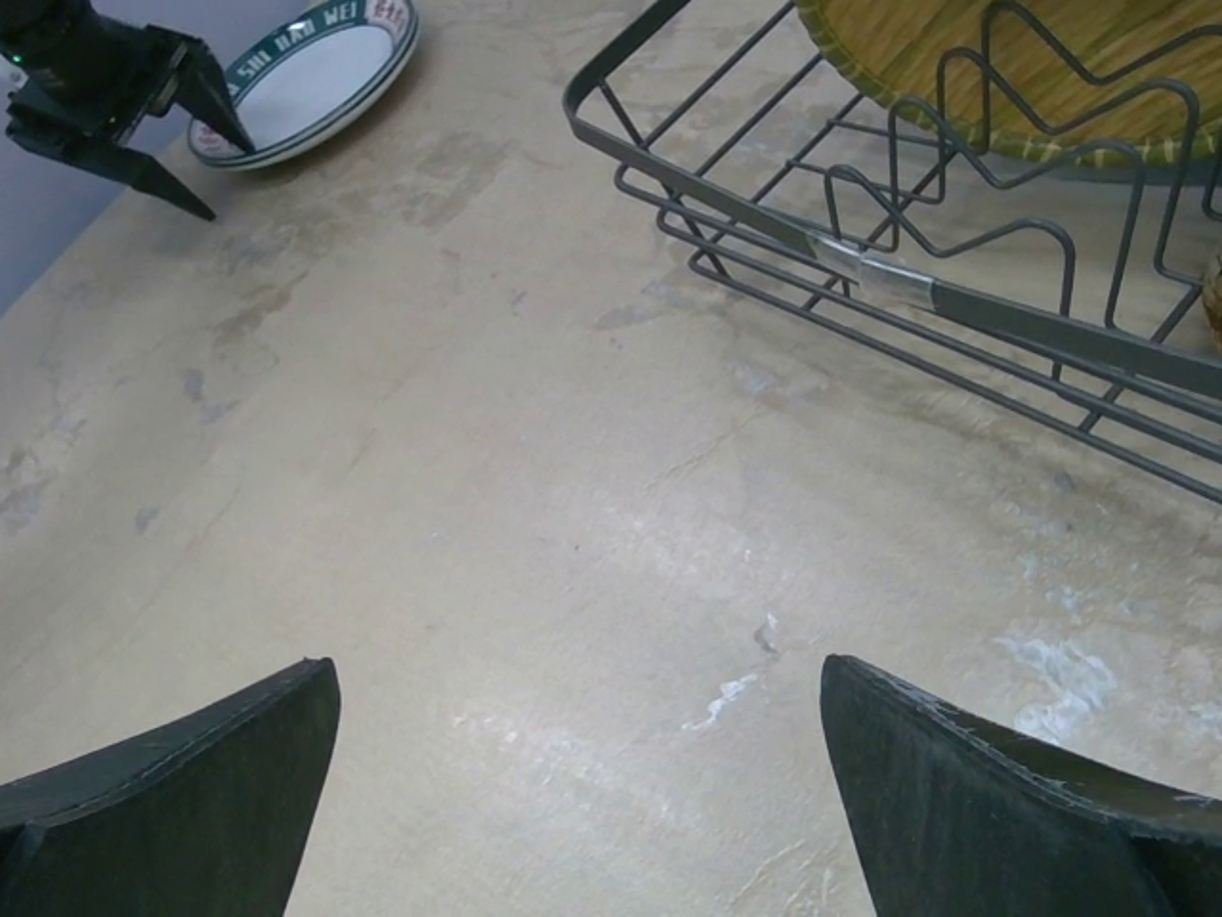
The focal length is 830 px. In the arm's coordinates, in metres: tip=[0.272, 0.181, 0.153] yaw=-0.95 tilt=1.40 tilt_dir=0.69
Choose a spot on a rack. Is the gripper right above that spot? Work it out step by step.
Rack: at (816, 201)
Where the gripper would land: (750, 847)
Gap right in the image ≈ 0.071 m
Gap up in the image ≈ 0.273 m
Image right, in the arm's axes = (cos(yaw), sin(yaw)) = (cos(-0.95), sin(-0.95)) = (0.582, -0.813)
Image up, in the arm's axes = (-sin(yaw), cos(yaw)) = (0.813, 0.582)
Move = gap right · image right + gap up · image up = 0.071 · (0.582, -0.813) + 0.273 · (0.813, 0.582) = (0.263, 0.101) m
Target = tip + move = (0.272, 0.181) + (0.263, 0.101) = (0.535, 0.282) m
Distance to move = √(0.263² + 0.101²) = 0.282 m
Lined up (within 0.02 m)? 0.282 ≥ 0.02, so no
